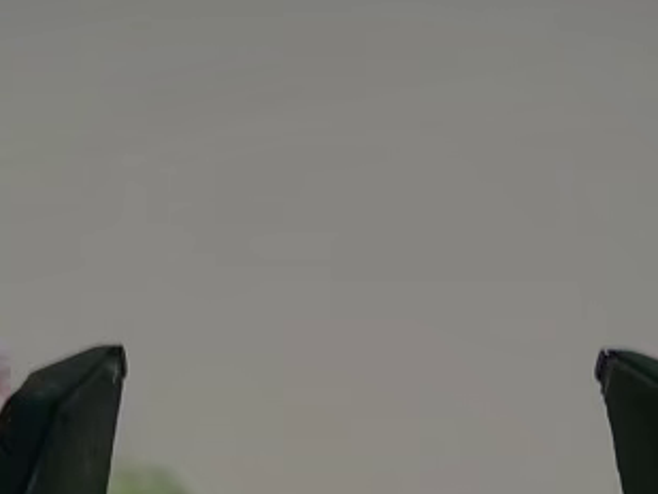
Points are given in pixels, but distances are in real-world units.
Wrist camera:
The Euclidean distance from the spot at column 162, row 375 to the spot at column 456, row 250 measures 10.8 centimetres.
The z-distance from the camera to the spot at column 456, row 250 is 28.9 centimetres.
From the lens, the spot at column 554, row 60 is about 40.7 centimetres away.
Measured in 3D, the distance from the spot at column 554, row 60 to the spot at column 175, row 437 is 27.2 centimetres.
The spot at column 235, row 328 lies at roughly 26.3 centimetres from the camera.
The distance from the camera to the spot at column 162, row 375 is 24.7 centimetres.
